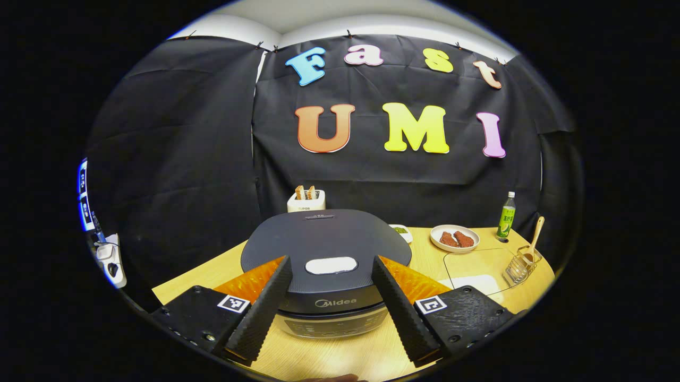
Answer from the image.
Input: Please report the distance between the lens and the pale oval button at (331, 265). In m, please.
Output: The camera is 0.145 m from the pale oval button at (331, 265).
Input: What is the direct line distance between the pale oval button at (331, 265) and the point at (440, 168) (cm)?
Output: Somewhere around 77.4 cm.
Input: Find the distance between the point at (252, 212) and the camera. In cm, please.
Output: Maybe 88.6 cm.
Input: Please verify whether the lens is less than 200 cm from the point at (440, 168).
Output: yes
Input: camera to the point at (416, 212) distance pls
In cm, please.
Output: It's about 76.9 cm away.
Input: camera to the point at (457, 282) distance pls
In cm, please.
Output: Depth: 26.4 cm.
